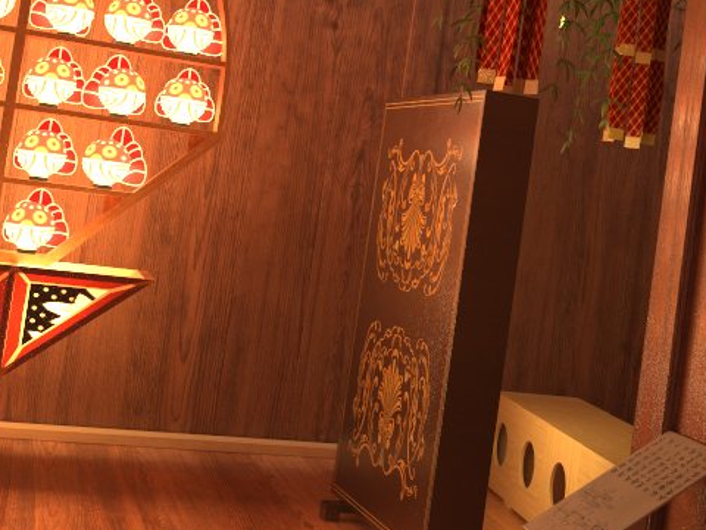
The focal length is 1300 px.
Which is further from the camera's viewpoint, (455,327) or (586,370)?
(586,370)

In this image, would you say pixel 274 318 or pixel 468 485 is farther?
pixel 274 318

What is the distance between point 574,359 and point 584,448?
4.89ft

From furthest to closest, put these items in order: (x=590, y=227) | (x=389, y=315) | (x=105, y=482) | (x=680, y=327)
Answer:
(x=590, y=227) > (x=105, y=482) > (x=389, y=315) > (x=680, y=327)

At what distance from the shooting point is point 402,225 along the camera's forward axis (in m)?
3.71

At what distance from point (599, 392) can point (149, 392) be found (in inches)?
67.9

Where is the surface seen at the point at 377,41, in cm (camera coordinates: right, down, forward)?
(9, -83, 485)

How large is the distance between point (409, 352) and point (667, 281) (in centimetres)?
108

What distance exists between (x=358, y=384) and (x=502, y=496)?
80 cm

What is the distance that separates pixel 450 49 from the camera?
16.1 feet

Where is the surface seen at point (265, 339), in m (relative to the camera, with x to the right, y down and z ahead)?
(-0.31, 0.26, 4.85)

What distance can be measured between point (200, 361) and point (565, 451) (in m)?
1.53

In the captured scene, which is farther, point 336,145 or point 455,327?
point 336,145

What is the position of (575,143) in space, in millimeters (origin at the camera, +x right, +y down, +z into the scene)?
(874, -475, 5055)

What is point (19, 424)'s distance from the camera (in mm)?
4632

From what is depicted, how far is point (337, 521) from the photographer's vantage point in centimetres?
391

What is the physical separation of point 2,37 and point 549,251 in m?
2.13

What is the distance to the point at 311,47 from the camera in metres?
4.79

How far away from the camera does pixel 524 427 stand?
4240 millimetres

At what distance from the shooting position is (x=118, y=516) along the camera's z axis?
3.73 metres

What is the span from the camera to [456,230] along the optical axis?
3318 millimetres

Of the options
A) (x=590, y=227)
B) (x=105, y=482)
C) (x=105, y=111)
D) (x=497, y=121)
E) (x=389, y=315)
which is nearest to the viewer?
(x=497, y=121)

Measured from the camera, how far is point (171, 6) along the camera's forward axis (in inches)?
184
